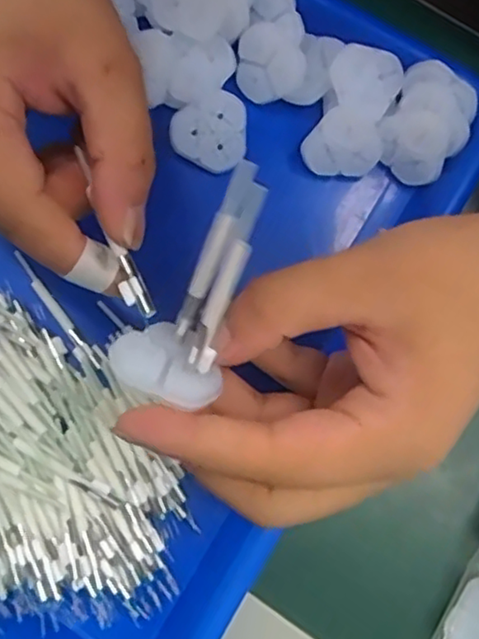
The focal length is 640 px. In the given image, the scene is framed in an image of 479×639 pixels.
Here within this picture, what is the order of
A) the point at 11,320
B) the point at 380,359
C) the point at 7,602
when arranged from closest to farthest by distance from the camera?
the point at 380,359 < the point at 7,602 < the point at 11,320

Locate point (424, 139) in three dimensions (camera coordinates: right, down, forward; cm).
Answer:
(8.7, -8.5, 30.0)

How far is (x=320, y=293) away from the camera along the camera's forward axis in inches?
8.10

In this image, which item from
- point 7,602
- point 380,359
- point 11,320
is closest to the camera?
point 380,359

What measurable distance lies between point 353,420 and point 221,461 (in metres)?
0.04

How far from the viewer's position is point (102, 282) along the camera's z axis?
0.22 m

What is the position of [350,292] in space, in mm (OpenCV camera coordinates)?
(35, -9, 205)

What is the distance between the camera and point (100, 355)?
295 millimetres

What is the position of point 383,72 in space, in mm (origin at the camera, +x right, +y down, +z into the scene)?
(69, -119, 304)

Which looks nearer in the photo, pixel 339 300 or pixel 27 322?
pixel 339 300

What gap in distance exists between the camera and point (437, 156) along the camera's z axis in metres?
0.30

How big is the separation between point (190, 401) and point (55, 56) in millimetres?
122

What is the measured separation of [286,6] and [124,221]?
15.5 cm

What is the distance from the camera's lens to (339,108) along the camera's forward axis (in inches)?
11.77

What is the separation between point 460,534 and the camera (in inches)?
12.34

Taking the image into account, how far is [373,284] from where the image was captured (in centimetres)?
20.5

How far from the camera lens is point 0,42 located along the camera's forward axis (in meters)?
0.19

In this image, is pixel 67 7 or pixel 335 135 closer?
pixel 67 7

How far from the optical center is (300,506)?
21.4cm

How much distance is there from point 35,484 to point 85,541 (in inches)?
1.25

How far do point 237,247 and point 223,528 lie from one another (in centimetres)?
16.0

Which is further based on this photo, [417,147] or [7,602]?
[417,147]

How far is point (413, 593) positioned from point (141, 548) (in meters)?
0.13
